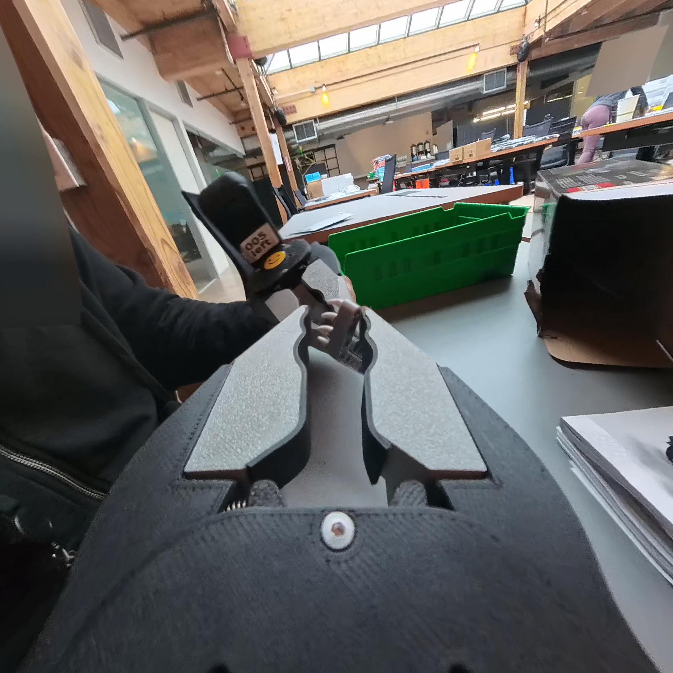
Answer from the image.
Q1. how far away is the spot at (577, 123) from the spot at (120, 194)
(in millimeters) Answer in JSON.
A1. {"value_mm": 5432}

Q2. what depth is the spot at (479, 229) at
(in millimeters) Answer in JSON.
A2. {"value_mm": 413}

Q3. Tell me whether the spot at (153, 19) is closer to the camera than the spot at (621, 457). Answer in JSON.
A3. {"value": false}

